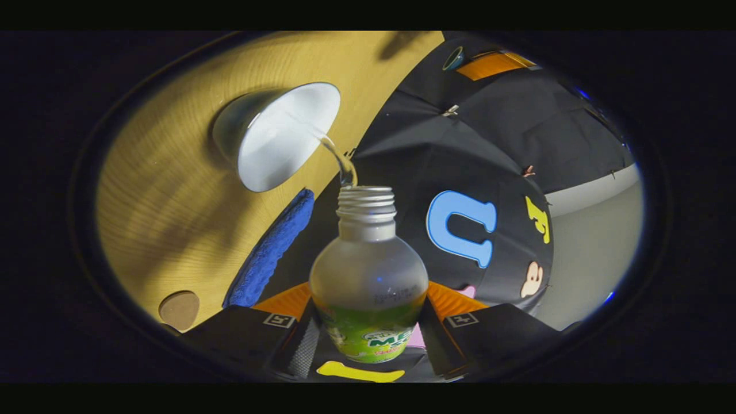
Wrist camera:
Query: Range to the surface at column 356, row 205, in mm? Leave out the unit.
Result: 88
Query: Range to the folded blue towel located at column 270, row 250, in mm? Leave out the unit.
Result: 234
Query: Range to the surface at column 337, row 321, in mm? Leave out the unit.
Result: 83
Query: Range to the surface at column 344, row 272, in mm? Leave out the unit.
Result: 83
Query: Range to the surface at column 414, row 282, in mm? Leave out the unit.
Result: 88
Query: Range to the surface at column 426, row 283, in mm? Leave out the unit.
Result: 97
